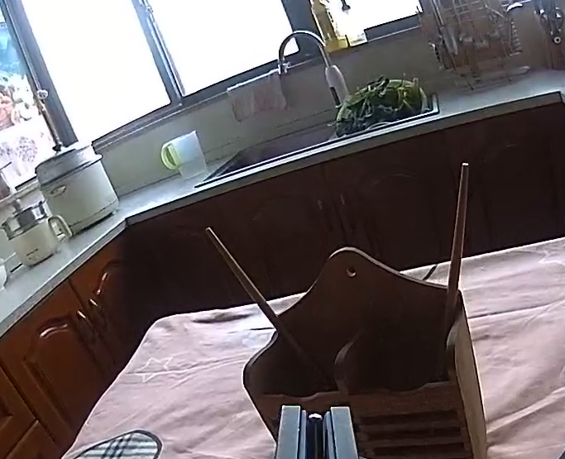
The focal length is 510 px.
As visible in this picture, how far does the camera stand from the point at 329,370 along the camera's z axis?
1.217ft

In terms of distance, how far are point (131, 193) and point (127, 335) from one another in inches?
33.60

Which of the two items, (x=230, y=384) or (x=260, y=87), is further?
(x=260, y=87)

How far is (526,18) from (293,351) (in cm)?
158.4

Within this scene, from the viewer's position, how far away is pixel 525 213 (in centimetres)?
133.3

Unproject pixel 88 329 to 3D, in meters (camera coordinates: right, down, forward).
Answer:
(-0.580, 0.286, 1.424)

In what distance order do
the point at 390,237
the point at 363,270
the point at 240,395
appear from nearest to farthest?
1. the point at 363,270
2. the point at 240,395
3. the point at 390,237

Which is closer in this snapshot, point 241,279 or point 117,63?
point 241,279

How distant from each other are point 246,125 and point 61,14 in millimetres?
1230

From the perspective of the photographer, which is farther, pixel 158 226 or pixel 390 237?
pixel 158 226

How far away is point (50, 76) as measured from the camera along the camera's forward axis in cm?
239.8

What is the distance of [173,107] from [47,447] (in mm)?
1559

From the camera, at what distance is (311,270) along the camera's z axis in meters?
1.596

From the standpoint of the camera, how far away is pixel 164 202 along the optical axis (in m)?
1.664

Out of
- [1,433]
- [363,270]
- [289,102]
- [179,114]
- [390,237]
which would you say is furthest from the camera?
[179,114]

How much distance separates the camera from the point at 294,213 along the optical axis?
5.038 feet

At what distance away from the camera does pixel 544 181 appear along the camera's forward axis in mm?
1280

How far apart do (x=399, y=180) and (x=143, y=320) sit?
95.0cm

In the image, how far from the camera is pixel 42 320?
1276 millimetres

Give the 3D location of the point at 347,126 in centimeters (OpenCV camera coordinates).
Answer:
(20.4, -33.2, 161.4)

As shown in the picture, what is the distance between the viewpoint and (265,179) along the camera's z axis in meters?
1.512

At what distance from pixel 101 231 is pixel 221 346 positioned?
1.137 metres

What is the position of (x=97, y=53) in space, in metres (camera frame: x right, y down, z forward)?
(-0.918, -0.891, 2.317)
